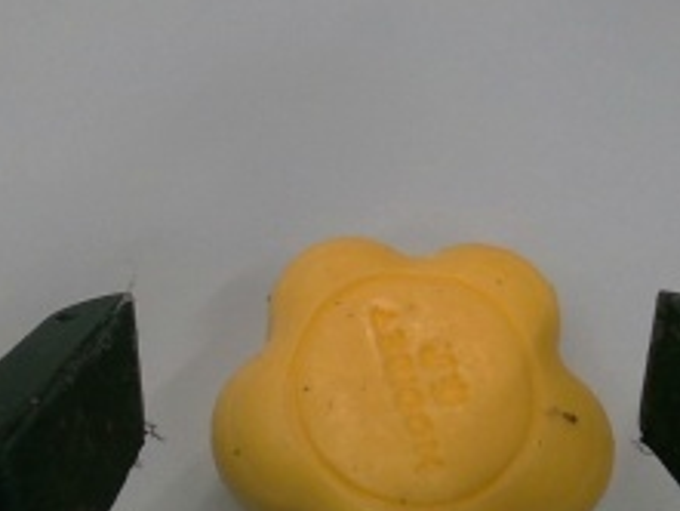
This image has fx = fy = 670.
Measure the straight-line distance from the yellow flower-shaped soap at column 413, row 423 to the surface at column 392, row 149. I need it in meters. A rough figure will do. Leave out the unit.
0.09
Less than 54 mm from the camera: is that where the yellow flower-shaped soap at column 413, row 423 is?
Nope
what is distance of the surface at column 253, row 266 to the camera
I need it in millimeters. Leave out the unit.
155
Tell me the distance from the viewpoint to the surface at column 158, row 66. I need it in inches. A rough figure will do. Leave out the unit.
7
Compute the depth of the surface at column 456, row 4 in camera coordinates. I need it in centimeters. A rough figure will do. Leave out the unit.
20
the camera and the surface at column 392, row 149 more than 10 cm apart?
Yep
